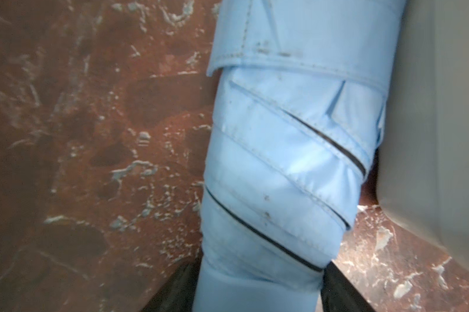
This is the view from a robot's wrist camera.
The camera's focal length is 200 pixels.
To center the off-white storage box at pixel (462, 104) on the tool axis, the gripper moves 2.5 inches right and 2.9 inches up.
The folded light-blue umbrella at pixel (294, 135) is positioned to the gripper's right.
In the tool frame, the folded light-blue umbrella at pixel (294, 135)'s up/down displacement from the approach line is 2.6 inches up.
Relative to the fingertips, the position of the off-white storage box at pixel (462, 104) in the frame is higher.
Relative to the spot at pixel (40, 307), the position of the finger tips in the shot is higher.
